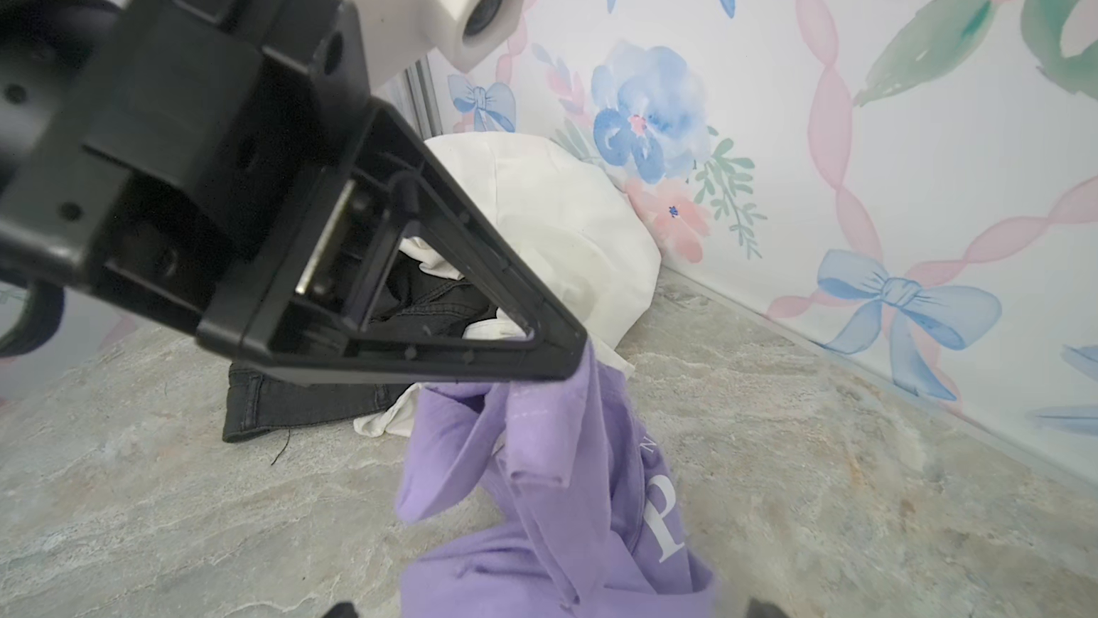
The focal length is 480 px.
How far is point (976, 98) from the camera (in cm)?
33.8
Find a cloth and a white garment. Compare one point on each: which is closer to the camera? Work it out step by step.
Cloth: at (558, 611), depth ~ 27.2 cm
White garment: at (549, 200), depth ~ 52.9 cm
Depths: 27.2 < 52.9
Answer: cloth
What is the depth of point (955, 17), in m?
0.324
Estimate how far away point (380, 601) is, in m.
0.368
